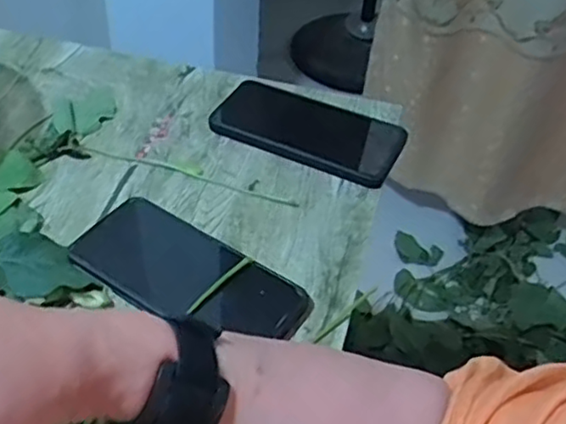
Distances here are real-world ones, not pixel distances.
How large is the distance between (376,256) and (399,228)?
0.290 feet

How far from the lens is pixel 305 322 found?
45.3cm

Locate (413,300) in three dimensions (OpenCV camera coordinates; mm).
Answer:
(277, 188, 1429)

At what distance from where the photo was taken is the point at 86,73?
652mm

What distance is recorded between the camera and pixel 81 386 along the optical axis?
0.870ft

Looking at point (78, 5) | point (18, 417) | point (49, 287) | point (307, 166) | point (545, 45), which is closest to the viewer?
point (18, 417)

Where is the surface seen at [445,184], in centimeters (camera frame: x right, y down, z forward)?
(35.1, -6.0, 145.7)

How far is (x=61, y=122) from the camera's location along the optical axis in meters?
0.58

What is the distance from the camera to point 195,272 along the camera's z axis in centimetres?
47.0

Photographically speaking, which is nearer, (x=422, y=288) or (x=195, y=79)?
(x=195, y=79)

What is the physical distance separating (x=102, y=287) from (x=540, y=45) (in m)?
0.85

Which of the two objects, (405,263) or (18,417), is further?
(405,263)

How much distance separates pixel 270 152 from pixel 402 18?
0.70 meters

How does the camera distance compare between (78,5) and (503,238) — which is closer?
(78,5)

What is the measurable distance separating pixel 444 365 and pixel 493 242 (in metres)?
0.36

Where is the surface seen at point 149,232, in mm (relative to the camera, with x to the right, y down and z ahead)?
(-98, 15, 487)

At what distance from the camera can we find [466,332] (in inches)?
51.69

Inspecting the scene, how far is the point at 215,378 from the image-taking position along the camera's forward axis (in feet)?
1.02

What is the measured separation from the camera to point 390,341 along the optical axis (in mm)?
1320

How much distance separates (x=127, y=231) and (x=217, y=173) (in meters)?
0.10

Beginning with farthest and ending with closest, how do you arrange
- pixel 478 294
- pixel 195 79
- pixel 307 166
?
pixel 478 294, pixel 195 79, pixel 307 166

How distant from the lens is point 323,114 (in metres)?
0.61

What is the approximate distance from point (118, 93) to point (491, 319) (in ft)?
3.30
